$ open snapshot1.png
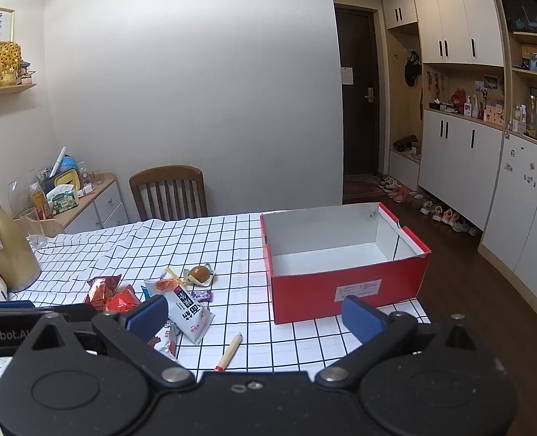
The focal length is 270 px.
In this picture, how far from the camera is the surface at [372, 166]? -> 10.1ft
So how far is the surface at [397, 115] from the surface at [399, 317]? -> 10.4ft
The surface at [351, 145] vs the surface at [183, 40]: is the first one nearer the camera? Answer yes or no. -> No
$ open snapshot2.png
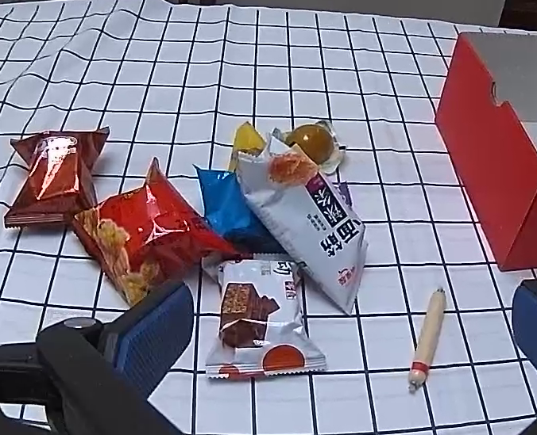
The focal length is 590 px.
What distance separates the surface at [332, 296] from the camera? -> 1.3ft
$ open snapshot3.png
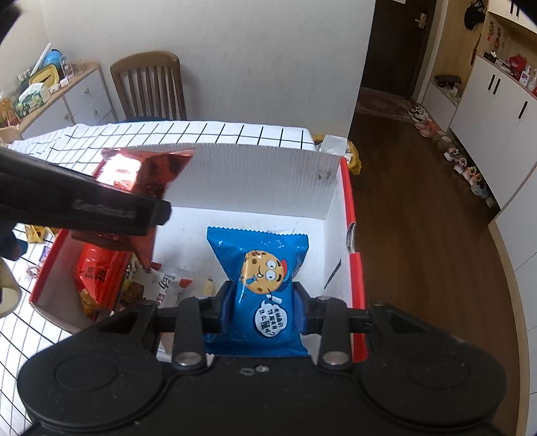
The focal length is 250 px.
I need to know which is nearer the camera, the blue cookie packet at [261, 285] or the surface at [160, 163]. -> The blue cookie packet at [261, 285]
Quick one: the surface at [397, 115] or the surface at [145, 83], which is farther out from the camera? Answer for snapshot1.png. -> The surface at [397, 115]
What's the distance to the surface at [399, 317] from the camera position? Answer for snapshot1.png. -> 0.3ft
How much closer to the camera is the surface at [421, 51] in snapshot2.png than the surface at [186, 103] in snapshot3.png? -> 1.3ft
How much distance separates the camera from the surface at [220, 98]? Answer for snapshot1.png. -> 4.0ft
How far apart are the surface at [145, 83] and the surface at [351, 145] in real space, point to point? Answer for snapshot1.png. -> 7.9ft
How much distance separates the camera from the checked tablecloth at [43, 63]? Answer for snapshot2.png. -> 2.0ft
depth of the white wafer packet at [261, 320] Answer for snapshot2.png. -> 1.2ft
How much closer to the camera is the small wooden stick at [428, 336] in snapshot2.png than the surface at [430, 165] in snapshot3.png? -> 3.8ft
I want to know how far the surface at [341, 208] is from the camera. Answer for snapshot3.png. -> 0.7ft
